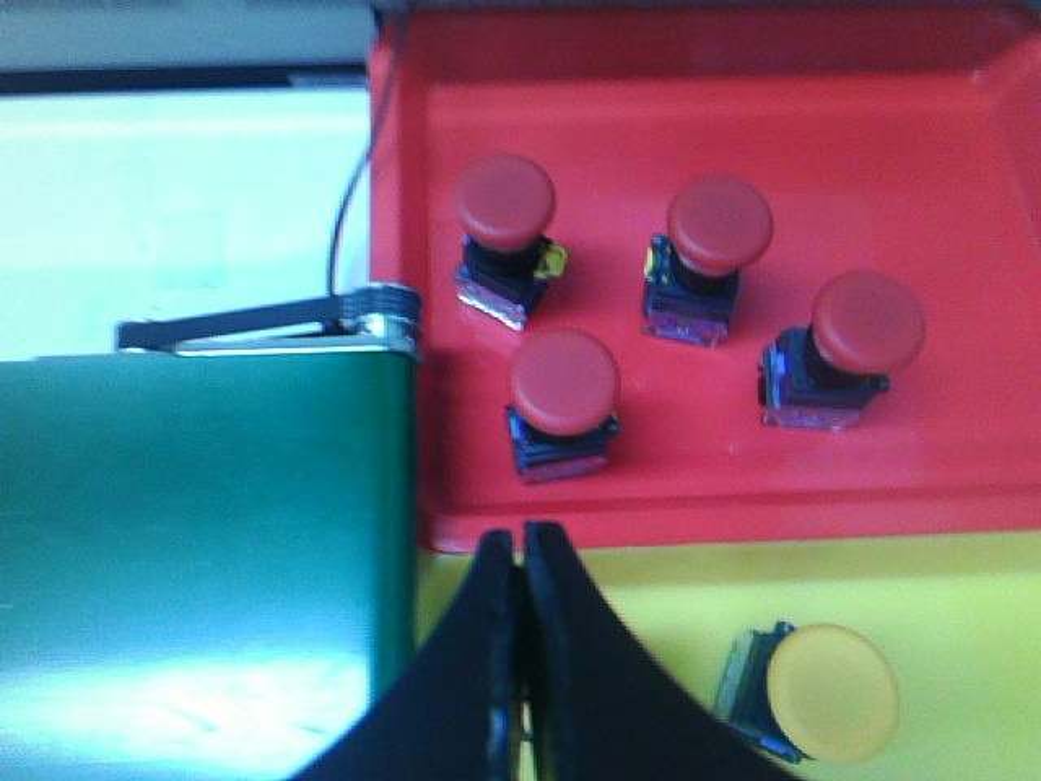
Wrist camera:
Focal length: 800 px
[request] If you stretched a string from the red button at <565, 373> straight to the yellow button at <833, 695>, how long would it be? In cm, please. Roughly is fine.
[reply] 12 centimeters.
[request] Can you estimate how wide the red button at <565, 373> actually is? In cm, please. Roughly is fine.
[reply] 4 centimeters.
